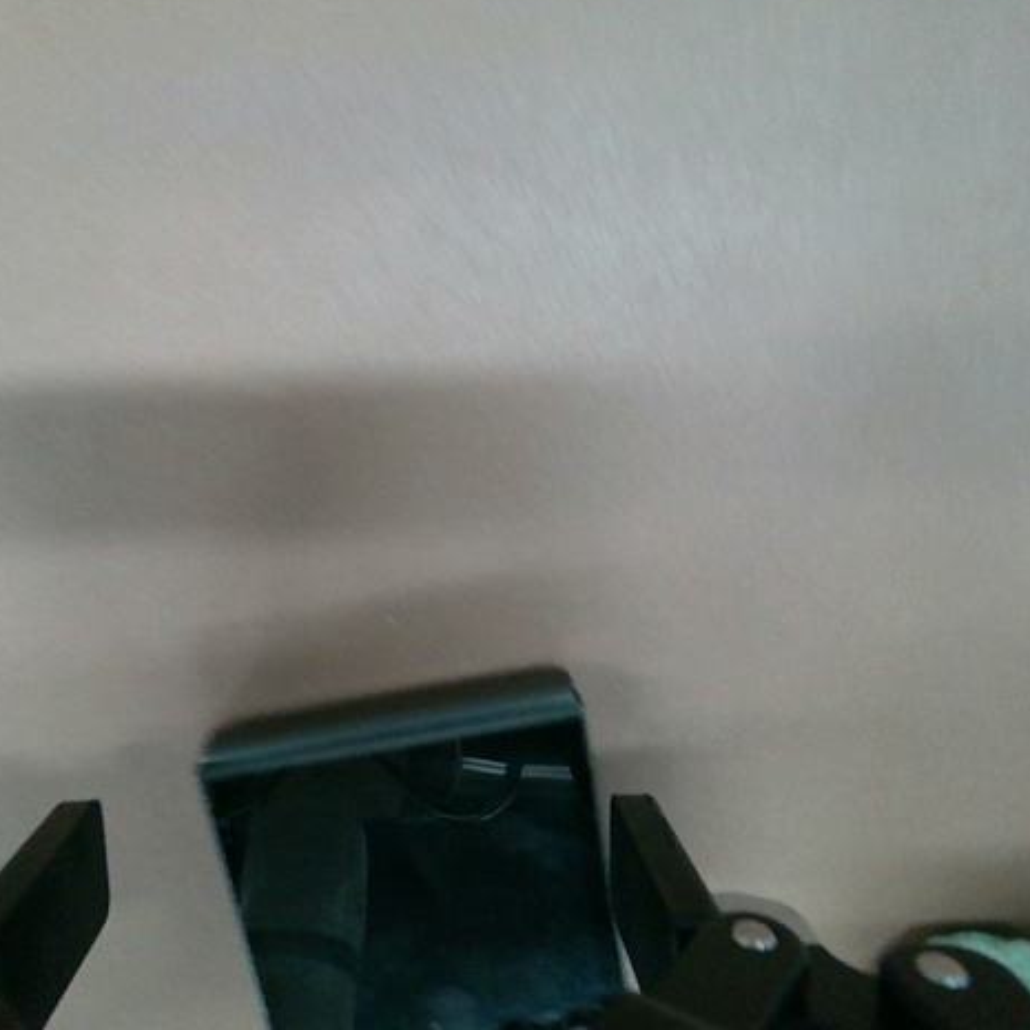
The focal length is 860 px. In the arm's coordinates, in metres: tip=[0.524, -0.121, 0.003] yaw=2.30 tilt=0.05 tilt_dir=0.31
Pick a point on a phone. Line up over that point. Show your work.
Phone: at (410, 876)
Going straight down, the gripper lands at: (358, 813)
Gap right in the image ≈ 0.010 m
Gap up in the image ≈ -0.013 m
Image right, in the arm's axes = (cos(yaw), sin(yaw)) = (cos(2.30), sin(2.30)) = (-0.666, 0.746)
Image up, in the arm's axes = (-sin(yaw), cos(yaw)) = (-0.746, -0.666)
Move = gap right × image right + gap up × image up = 0.010 × (-0.666, 0.746) + (-0.013) × (-0.746, -0.666) = (0.003, 0.016) m
New position = tip + move = (0.524, -0.121) + (0.003, 0.016) = (0.527, -0.105) m
Length of the move = √(0.003² + 0.016²) = 0.016 m
Lined up already (within 0.02 m)? 0.016 < 0.02, so yes
